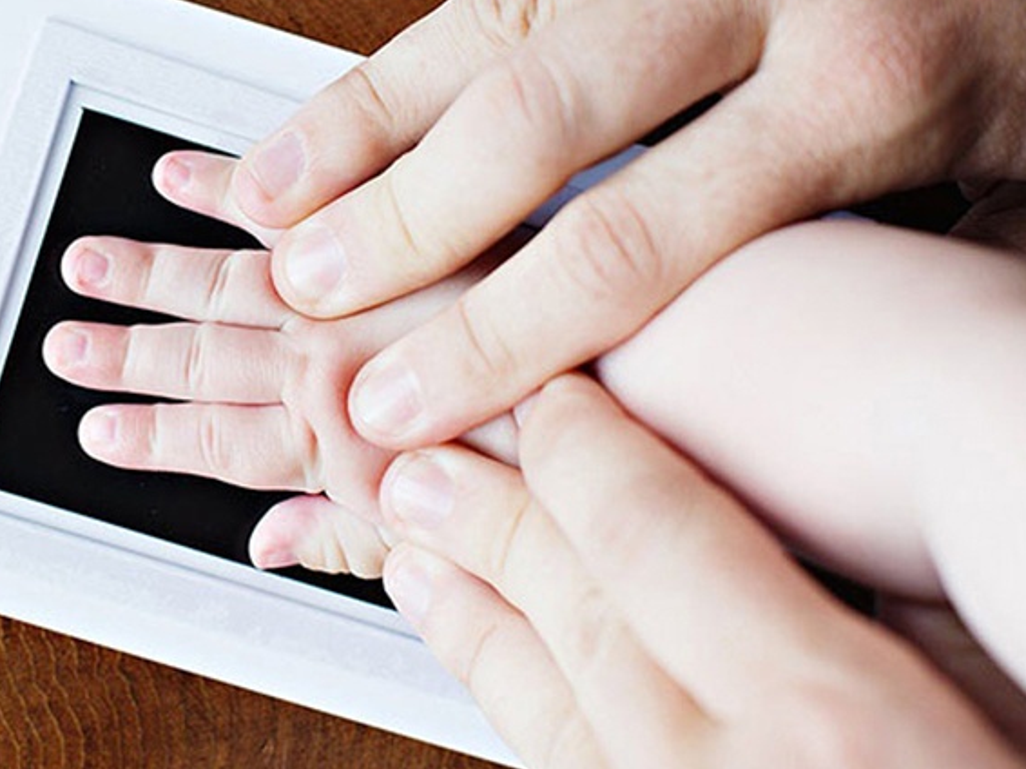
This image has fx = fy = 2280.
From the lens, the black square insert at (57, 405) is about 36.7 centimetres away.
